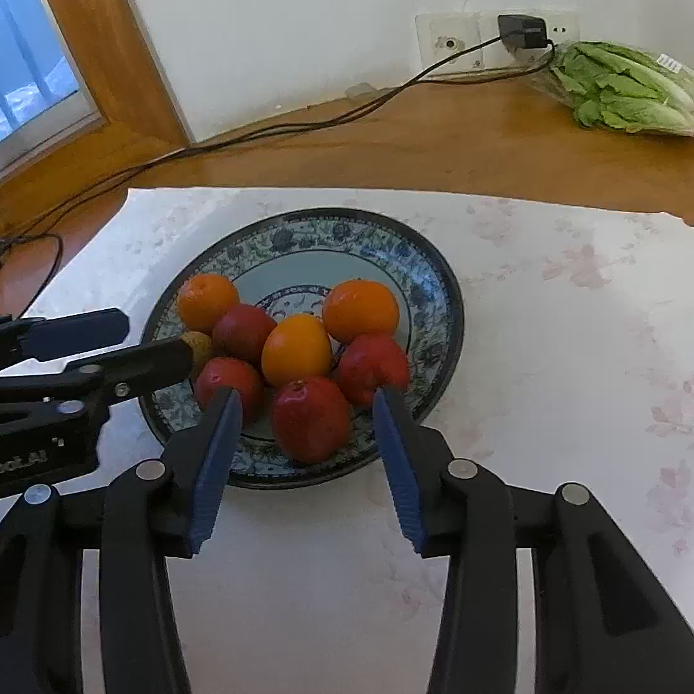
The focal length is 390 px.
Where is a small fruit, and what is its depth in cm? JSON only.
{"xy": [310, 417], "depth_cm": 14.4}
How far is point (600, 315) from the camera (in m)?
0.166
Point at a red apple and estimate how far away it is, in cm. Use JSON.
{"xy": [373, 360], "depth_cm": 15.0}
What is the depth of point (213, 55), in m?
0.413
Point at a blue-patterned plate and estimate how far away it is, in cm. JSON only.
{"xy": [289, 260], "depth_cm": 24.6}
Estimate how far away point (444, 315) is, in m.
0.180
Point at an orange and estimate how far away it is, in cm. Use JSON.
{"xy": [296, 351], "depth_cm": 16.7}
